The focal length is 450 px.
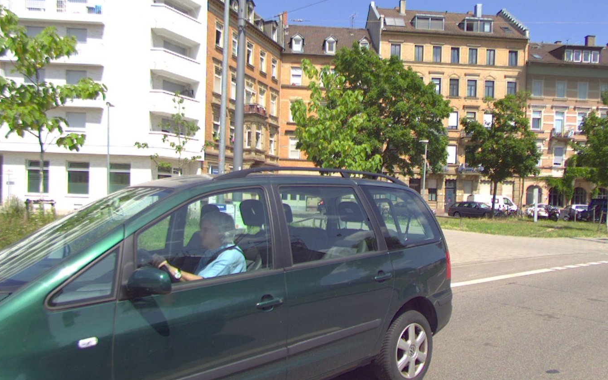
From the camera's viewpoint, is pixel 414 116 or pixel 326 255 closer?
pixel 326 255

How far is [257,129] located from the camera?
4092 cm

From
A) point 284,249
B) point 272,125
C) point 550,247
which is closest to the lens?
point 284,249

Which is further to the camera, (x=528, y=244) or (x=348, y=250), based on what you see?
(x=528, y=244)

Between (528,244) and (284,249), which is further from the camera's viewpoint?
(528,244)

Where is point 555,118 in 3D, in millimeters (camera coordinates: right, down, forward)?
(27131, -7415, 48370)

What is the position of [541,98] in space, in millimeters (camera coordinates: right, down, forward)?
(25422, -9350, 48155)

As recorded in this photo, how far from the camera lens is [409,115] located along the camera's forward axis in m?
27.8

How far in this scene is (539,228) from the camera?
25.2 metres

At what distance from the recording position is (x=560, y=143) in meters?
48.3

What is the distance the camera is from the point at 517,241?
57.1 feet

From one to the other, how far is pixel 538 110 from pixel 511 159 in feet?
74.3

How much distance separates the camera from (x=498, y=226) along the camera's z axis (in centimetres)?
2550

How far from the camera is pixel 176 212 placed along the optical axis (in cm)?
253

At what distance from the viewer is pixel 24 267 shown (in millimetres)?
2482

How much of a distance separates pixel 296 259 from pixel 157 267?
1226 millimetres

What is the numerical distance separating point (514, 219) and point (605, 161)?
8147 millimetres

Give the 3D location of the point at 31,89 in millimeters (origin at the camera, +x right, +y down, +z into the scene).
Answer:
(-6066, -2138, 10060)

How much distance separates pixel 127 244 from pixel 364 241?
1941mm

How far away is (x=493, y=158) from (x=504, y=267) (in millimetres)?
22062

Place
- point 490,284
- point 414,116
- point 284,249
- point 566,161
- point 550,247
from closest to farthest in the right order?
point 284,249, point 490,284, point 550,247, point 414,116, point 566,161

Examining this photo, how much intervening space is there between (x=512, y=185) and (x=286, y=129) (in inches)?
985

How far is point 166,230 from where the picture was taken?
2.56 meters
